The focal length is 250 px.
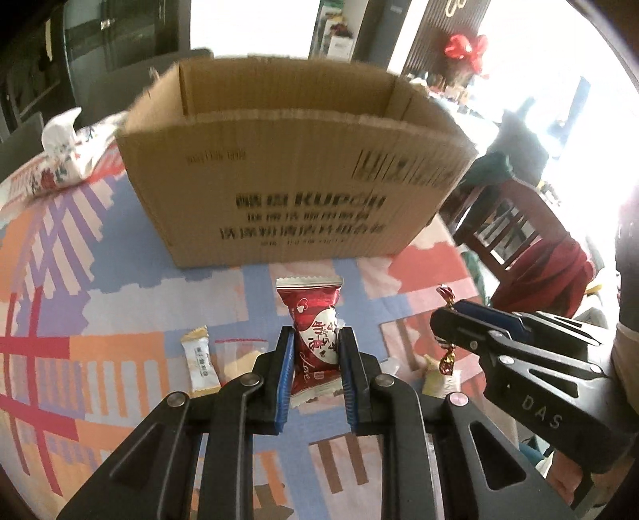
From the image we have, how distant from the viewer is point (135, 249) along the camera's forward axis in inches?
8.21

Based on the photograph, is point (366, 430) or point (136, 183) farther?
point (136, 183)

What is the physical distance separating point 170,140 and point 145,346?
0.557 ft

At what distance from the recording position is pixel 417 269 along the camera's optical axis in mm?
256

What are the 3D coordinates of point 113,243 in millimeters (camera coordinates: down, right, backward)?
(-32, -230, -206)

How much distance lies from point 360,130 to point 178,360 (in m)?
0.209

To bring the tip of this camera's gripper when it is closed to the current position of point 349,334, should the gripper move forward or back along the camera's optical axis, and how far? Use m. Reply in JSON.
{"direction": "back", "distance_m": 0.018}

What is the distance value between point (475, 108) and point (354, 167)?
122.41 inches

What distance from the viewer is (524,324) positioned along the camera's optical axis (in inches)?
4.45

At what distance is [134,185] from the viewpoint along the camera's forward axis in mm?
109

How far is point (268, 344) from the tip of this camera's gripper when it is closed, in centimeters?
7.6

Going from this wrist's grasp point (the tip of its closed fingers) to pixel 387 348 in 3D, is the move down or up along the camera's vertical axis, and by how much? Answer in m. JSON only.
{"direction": "down", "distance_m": 0.034}

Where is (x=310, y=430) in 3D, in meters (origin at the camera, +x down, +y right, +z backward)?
(0.125, -0.005, -0.166)

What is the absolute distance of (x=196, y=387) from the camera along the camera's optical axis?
0.157m

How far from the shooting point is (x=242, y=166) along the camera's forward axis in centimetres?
12.0

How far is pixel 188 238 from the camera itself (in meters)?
0.167

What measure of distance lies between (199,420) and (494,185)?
558 mm

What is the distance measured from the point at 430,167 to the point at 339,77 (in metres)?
0.146

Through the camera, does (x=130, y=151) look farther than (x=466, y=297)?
No

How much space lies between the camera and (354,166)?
13.3 centimetres

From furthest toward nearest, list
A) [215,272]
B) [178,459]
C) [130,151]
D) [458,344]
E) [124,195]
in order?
[124,195]
[215,272]
[458,344]
[130,151]
[178,459]

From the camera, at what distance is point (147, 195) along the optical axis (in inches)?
4.66

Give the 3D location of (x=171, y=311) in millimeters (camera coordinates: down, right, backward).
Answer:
(35, -129, -190)

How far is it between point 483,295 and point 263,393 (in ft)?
1.590

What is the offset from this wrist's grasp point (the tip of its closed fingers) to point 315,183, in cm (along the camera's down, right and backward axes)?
(-8.8, 0.0, -1.1)

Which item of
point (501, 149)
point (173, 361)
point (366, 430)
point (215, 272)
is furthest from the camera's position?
point (501, 149)
